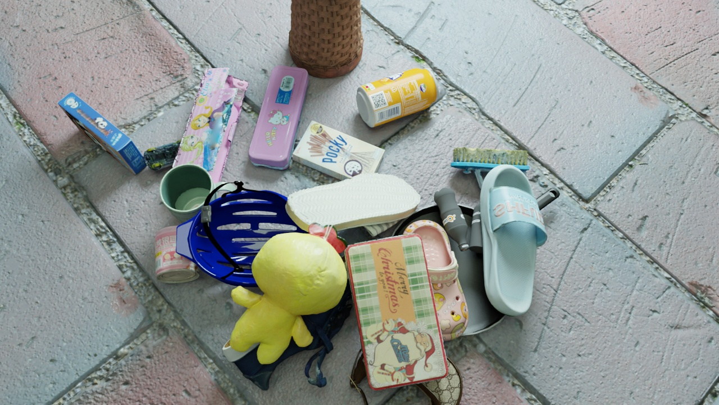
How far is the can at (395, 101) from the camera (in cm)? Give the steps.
Edges: (360, 115), (442, 86)
Physical size across the view ~ 16.3 cm
Size in the image = sqrt((442 - 360)**2 + (115 - 86)**2) = 87 px
Focal length ~ 520 px
Depth = focal length * physical size / size in the image = 520 * 16.3 / 87 = 97.4 cm
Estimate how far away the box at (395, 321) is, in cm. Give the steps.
Edges: (382, 238), (408, 385)
Physical size across the view ~ 21.1 cm
Size in the image = sqrt((408 - 382)**2 + (385 - 238)**2) = 149 px
Depth = focal length * physical size / size in the image = 520 * 21.1 / 149 = 73.6 cm
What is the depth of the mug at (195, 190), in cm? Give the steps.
Edges: (178, 221), (234, 184)
Physical size across the view ~ 11.0 cm
Size in the image = sqrt((234 - 178)**2 + (221 - 184)**2) = 67 px
Depth = focal length * physical size / size in the image = 520 * 11.0 / 67 = 85.4 cm
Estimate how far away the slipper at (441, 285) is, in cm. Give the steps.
Edges: (418, 220), (462, 335)
Physical size across the view ~ 18.9 cm
Size in the image = sqrt((462 - 418)**2 + (335 - 220)**2) = 123 px
Depth = focal length * physical size / size in the image = 520 * 18.9 / 123 = 79.9 cm
